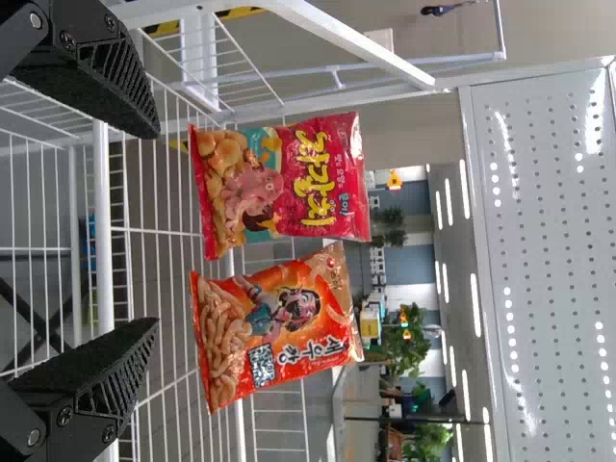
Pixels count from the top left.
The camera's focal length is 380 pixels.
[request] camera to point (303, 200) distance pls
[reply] I'd estimate 0.480 meters.
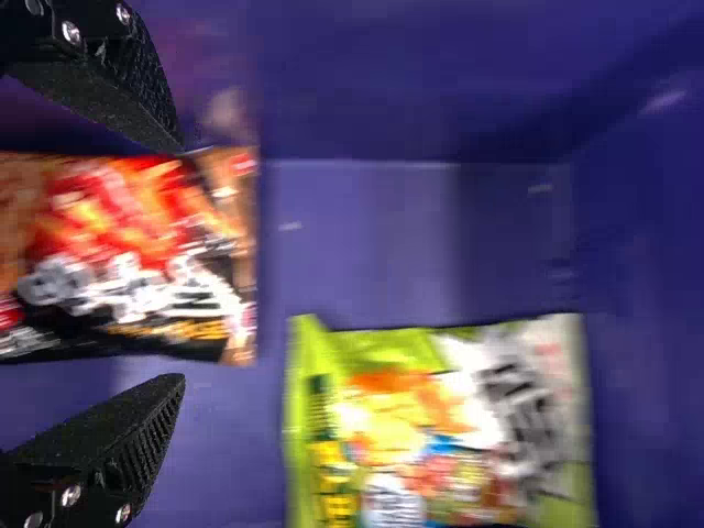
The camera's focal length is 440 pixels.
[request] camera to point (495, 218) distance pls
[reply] I'd estimate 0.374 meters.
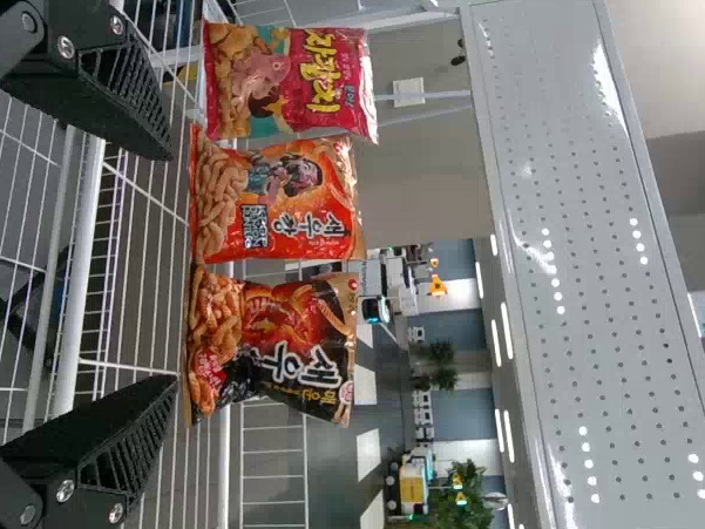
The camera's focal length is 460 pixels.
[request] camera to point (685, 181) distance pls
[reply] I'd estimate 1.849 meters.
